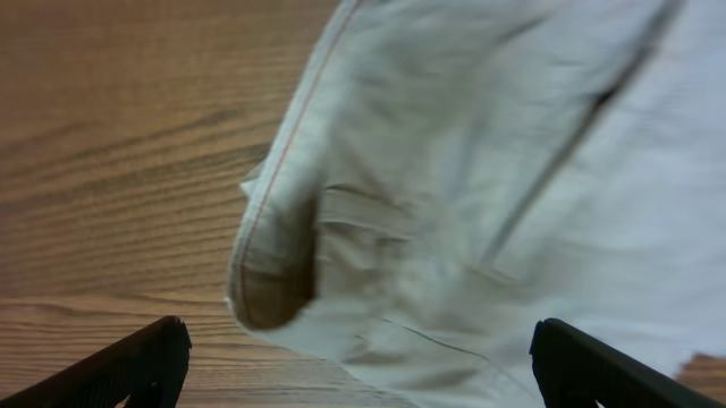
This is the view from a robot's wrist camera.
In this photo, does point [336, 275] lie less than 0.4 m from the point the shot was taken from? yes
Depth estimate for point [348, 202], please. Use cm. Looks like 23.5 cm.
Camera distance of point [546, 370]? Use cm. That's 8.9 cm.
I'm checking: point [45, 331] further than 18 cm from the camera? yes
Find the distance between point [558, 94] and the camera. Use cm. Roughly 21.8 cm.
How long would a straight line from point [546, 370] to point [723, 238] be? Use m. Approximately 0.220 m.
